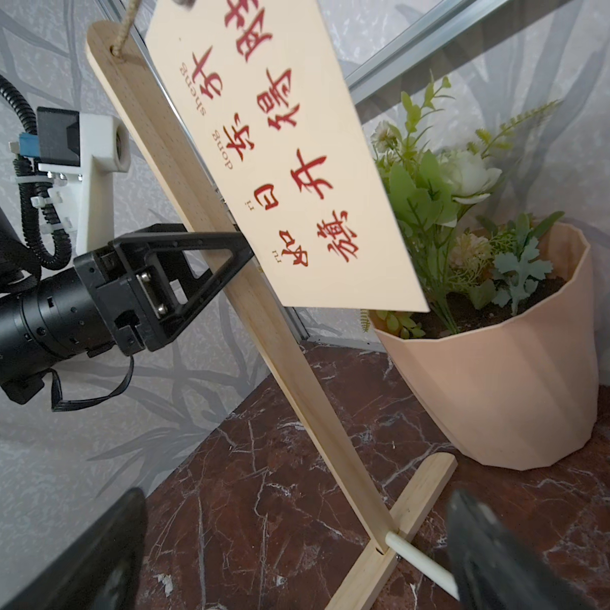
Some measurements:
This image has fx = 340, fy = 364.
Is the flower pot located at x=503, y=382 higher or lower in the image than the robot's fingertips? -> higher
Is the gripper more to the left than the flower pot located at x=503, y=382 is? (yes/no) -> yes
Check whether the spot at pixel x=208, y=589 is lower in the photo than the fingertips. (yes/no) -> yes
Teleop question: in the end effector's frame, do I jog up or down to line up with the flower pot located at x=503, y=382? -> down
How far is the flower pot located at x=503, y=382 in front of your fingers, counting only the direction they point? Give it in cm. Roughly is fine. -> 17 centimetres
